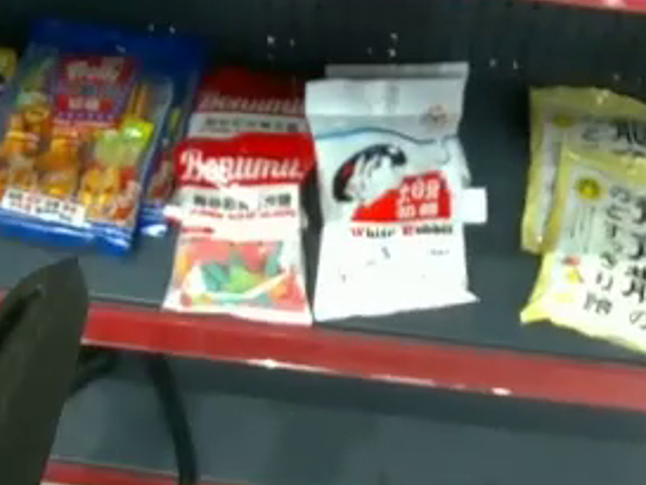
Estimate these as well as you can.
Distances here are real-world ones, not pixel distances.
Checking: how far is point (x=197, y=285) from point (x=221, y=481)? A rough figure will do. -> about 42 cm
From the camera, how far is point (x=197, y=285)? A rough figure will do. -> about 66 cm
Could you check which is nearer to the camera, point (x=169, y=370) or point (x=320, y=128)? -> point (x=320, y=128)
Depth difference? point (x=221, y=481) vs. point (x=382, y=95). A rough figure will do. -> about 27 cm
Let me know the depth of point (x=455, y=471). A rough figure will do. -> about 99 cm
How far back from the lens is point (x=157, y=464)? A rough figure will do. -> about 99 cm
Could you tell me how far apart point (x=455, y=471) and point (x=169, y=370) really are? A rough figure will do. -> about 41 cm
Can you measure point (x=382, y=95) to point (x=157, y=464)? A rough figure will do. -> about 58 cm
